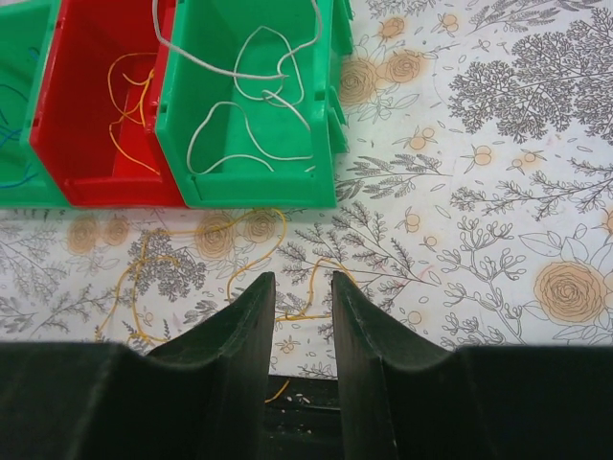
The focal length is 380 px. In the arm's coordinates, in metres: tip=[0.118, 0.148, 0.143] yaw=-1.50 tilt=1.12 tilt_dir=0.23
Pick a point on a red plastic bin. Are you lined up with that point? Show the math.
Red plastic bin: pixel (97, 31)
Where the gripper would land if it went straight down: (361, 299)
Gap right in the picture ≈ -0.218 m
Gap up in the picture ≈ 0.234 m
Picture right, in the arm's axes = (cos(yaw), sin(yaw)) = (cos(-1.50), sin(-1.50)) = (0.071, -0.997)
Picture up, in the arm's axes = (-sin(yaw), cos(yaw)) = (0.997, 0.071)
Move = gap right × picture right + gap up × picture up = -0.218 × (0.071, -0.997) + 0.234 × (0.997, 0.071) = (0.218, 0.234) m
Target = tip + move = (0.118, 0.148) + (0.218, 0.234) = (0.336, 0.382) m
Distance to move = √(0.218² + 0.234²) = 0.320 m
Lined up (within 0.02 m)? 0.320 ≥ 0.02, so no
